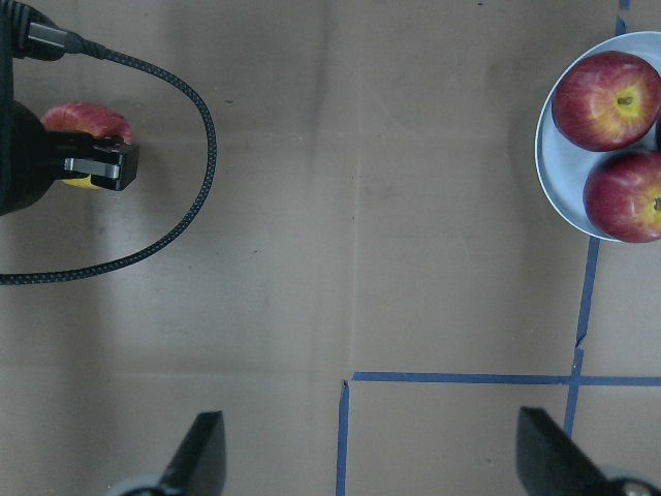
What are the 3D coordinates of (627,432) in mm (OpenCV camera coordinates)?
(309, 200, 505)

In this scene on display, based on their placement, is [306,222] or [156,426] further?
[156,426]

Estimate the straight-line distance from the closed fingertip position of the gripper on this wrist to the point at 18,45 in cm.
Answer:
28.4

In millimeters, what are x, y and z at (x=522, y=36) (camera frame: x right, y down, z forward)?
(166, -186, 426)

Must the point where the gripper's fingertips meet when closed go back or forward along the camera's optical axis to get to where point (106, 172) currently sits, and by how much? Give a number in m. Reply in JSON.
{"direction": "forward", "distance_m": 0.172}

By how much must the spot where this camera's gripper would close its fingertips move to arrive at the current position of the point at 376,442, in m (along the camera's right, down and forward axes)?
(0.031, 0.150, 0.346)

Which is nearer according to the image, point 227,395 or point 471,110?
point 471,110

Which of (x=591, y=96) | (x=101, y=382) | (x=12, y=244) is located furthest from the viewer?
(x=101, y=382)

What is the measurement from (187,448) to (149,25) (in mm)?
411

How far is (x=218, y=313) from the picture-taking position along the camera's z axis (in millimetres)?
477

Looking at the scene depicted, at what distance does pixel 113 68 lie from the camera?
430 mm

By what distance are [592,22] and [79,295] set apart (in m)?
0.546

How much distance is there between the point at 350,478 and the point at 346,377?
11.8cm

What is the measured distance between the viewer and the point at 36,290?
472mm

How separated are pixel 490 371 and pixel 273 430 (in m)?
0.234

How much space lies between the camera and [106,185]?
1.107ft

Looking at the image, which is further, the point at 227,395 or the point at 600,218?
the point at 227,395

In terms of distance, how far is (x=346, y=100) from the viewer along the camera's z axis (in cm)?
43.7

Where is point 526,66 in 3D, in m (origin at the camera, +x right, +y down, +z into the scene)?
(0.171, -0.161, 0.431)

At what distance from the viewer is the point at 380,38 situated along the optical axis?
1.398ft

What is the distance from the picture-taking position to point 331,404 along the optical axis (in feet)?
1.630

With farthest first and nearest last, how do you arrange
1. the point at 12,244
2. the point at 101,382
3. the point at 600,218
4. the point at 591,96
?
the point at 101,382 → the point at 12,244 → the point at 600,218 → the point at 591,96

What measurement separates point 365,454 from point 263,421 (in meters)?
0.114

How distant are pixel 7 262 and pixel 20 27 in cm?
28.3

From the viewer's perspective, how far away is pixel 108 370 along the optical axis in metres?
0.489

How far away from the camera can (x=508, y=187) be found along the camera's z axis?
1.485 ft

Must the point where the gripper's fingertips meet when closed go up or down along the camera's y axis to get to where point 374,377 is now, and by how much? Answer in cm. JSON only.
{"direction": "down", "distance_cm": 7.7}
